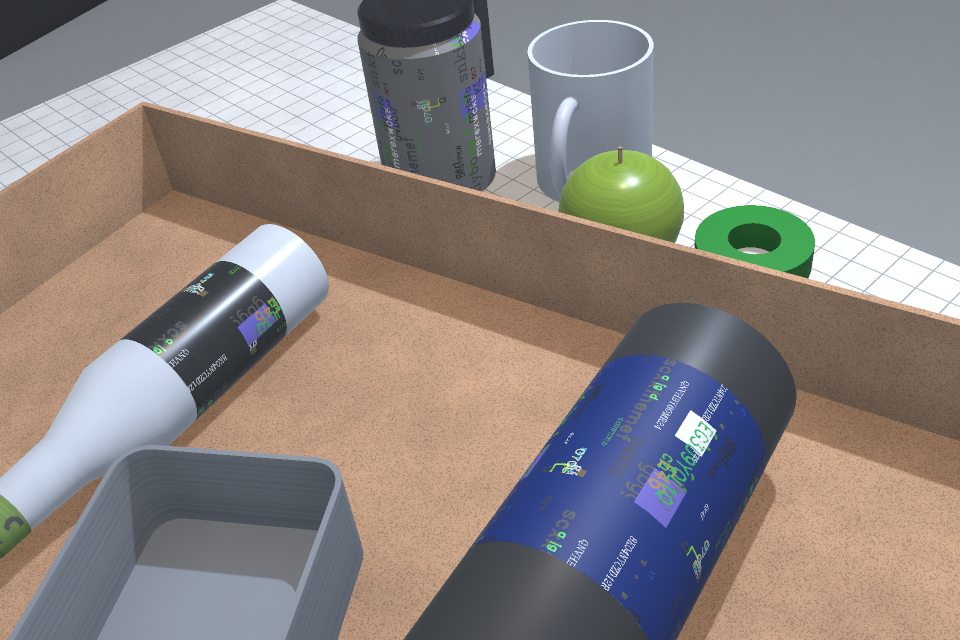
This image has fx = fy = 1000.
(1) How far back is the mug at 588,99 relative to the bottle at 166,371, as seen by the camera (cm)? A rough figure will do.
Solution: 11
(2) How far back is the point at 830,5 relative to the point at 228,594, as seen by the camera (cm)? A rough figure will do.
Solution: 229
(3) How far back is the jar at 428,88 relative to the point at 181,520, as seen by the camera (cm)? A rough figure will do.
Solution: 13
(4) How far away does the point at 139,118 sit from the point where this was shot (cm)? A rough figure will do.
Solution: 71
